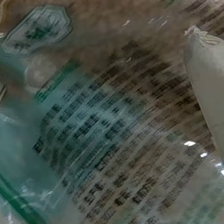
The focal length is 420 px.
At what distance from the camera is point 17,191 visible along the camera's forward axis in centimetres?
15.2

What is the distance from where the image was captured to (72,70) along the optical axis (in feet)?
0.533

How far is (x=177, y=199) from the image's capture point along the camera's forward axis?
17.7cm

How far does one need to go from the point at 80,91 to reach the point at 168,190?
0.050 meters

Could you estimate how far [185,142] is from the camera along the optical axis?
177 millimetres

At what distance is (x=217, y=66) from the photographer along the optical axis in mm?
108

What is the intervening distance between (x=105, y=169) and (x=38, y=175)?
29 millimetres

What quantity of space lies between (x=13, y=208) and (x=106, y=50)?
0.066 m

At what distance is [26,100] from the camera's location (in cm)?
16.0

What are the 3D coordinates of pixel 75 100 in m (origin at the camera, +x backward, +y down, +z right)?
(-0.168, -0.005, -0.014)

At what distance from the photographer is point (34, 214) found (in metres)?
0.153

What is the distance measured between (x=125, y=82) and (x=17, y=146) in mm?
47

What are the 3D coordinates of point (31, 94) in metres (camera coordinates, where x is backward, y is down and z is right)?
(-0.163, -0.007, -0.031)

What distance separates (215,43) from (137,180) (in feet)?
0.249

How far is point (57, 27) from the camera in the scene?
142 mm

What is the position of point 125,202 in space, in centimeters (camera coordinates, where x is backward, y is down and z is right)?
(-17.2, 3.5, 0.4)

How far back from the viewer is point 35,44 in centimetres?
14.8

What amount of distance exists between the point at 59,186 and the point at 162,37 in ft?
0.215
